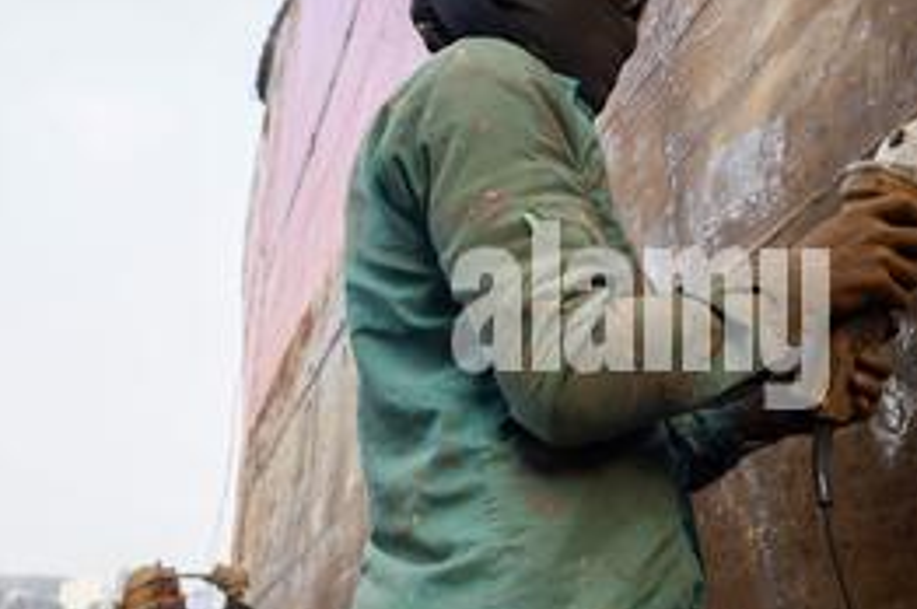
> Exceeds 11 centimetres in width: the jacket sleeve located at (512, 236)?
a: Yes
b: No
a
